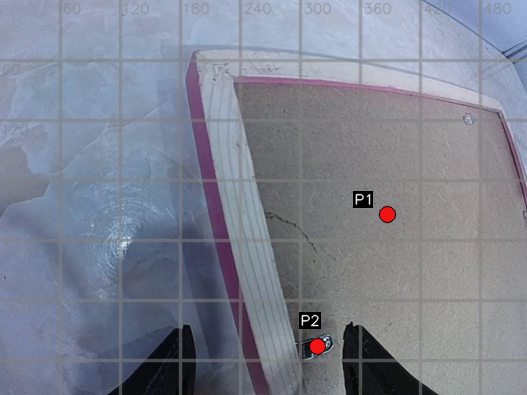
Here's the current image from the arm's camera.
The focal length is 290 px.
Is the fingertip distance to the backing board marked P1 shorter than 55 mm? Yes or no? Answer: No
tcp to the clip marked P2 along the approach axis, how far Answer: About 7 mm
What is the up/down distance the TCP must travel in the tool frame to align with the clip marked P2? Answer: 14 mm down
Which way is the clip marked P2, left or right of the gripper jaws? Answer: Right
